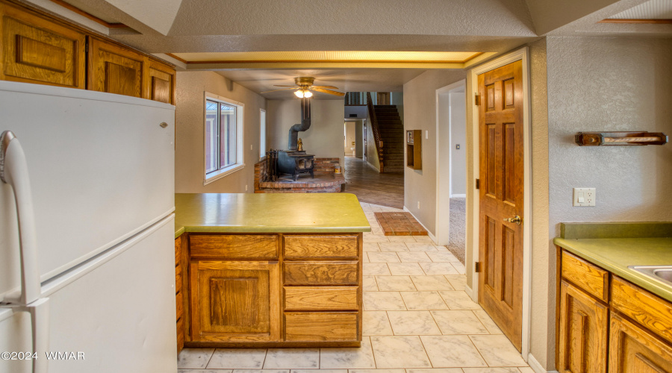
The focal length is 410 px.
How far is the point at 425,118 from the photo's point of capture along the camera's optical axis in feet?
17.7

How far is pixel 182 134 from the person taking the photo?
4039mm

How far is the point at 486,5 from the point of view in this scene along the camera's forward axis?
2.12 m

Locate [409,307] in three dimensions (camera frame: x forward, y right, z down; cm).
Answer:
(325, 58, 96)

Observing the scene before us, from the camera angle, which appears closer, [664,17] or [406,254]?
[664,17]

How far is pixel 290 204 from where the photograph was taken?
3.19m

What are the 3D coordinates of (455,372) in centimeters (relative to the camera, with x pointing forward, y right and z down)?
(237, 69, 108)

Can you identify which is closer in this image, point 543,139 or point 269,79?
point 543,139

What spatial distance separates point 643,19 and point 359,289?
2.07 metres

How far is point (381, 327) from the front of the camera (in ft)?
9.61

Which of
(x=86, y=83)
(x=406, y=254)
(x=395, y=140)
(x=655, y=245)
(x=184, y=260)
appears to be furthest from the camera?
(x=395, y=140)

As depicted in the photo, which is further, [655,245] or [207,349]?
[207,349]

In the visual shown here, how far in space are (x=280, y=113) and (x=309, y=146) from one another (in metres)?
1.03

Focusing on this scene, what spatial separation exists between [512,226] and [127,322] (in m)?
2.25

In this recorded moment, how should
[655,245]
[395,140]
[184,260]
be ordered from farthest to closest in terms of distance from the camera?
1. [395,140]
2. [184,260]
3. [655,245]

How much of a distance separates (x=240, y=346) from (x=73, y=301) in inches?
67.0

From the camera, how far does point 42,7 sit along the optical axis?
5.12 feet

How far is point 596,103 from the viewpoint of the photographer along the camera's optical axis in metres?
2.23

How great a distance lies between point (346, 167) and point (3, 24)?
14.1 meters

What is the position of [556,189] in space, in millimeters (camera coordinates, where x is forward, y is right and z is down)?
(2260, 1214, 18)

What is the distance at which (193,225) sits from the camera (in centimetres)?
248

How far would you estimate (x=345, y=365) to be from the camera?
2.45 m

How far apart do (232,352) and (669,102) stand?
9.48 ft
